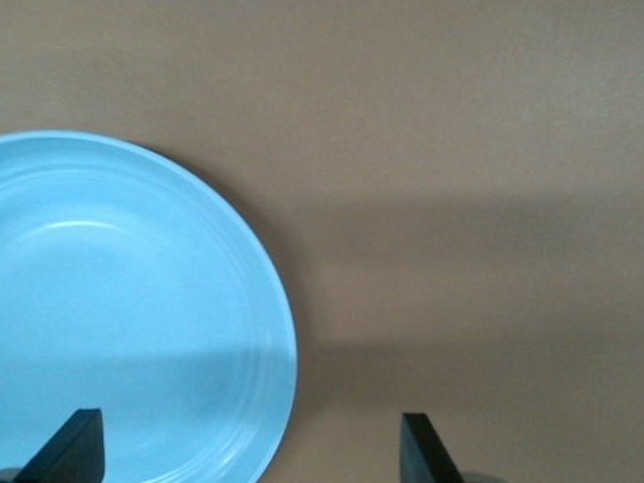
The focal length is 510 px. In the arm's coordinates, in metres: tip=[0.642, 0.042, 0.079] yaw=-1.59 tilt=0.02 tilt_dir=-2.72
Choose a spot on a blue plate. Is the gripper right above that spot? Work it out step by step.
Blue plate: pixel (58, 271)
Spot straight below the gripper: (263, 351)
Gap right in the image: about -0.094 m
Gap up in the image: about 0.036 m
Image right, in the arm's axes = (cos(yaw), sin(yaw)) = (cos(-1.59), sin(-1.59)) = (-0.019, -1.000)
Image up, in the arm's axes = (-sin(yaw), cos(yaw)) = (1.000, -0.019)
Move = gap right * image right + gap up * image up = -0.094 * (-0.019, -1.000) + 0.036 * (1.000, -0.019) = (0.038, 0.093) m
Target = tip + move = (0.642, 0.042) + (0.038, 0.093) = (0.680, 0.135) m
Length of the move = sqrt(0.038^2 + 0.093^2) = 0.100 m
Lined up (within 0.02 m)? 0.100 >= 0.02, so no
